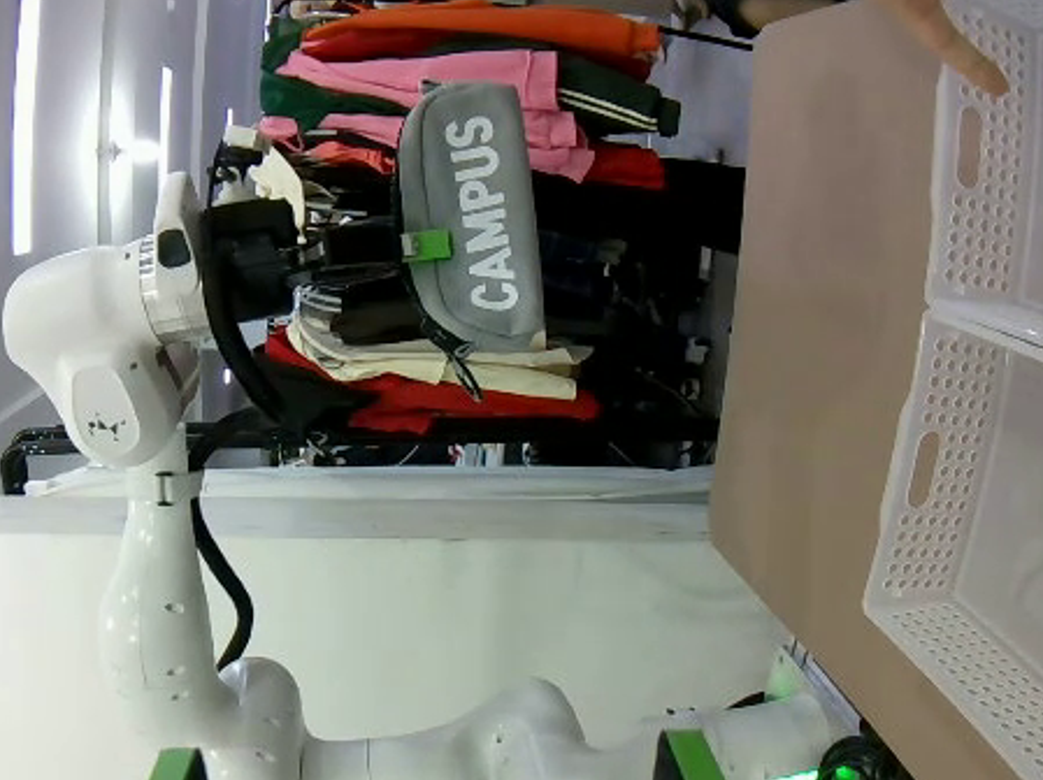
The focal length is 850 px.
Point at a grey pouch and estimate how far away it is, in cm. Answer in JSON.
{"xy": [461, 147], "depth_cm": 58.9}
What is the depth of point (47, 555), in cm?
181.4
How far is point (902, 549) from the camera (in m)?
0.507
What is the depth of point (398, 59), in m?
1.609
